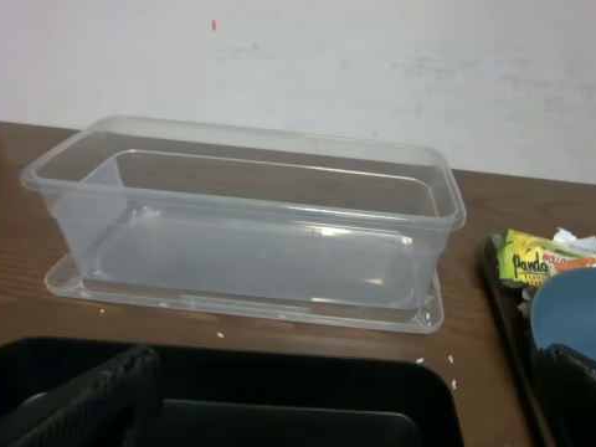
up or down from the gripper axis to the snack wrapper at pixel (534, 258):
down
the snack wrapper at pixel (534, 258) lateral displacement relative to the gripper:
right 16.3 cm
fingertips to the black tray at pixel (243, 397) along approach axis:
11.0 cm
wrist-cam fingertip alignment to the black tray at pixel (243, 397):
left 6.5 cm / down 13.9 cm
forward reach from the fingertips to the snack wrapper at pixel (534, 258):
23.0 cm
